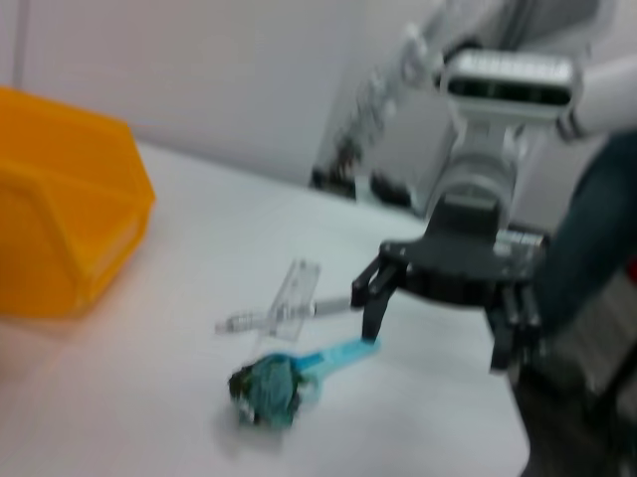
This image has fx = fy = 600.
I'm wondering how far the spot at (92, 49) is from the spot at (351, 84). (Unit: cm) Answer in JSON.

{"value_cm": 177.0}

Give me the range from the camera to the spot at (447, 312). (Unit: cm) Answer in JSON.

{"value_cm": 59.9}

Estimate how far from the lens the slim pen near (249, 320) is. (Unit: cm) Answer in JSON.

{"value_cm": 49.1}

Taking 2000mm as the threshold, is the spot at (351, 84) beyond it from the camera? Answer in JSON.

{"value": true}

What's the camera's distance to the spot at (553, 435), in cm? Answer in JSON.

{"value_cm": 151.2}

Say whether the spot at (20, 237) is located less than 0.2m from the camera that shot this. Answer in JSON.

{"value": false}

